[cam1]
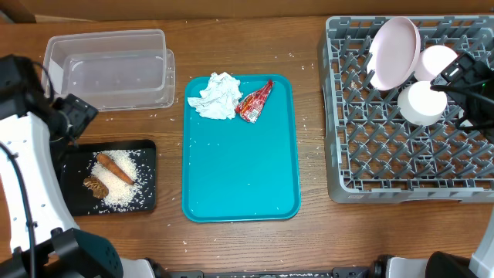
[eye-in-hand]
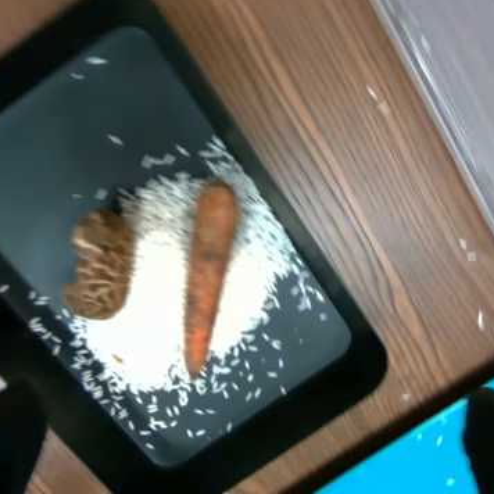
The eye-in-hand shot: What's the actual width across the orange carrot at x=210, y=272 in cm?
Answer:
about 2.1cm
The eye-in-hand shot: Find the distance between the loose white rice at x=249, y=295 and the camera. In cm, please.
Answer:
about 29.3cm
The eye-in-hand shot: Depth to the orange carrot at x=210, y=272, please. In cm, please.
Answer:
about 26.4cm
